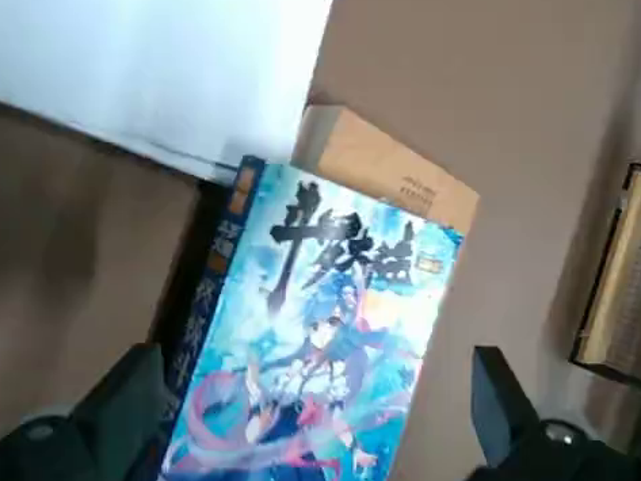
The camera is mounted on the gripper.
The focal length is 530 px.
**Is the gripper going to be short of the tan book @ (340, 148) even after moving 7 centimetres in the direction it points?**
Yes.

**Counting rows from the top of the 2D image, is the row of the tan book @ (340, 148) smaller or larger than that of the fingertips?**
Smaller.

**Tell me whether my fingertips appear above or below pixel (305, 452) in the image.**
Above.

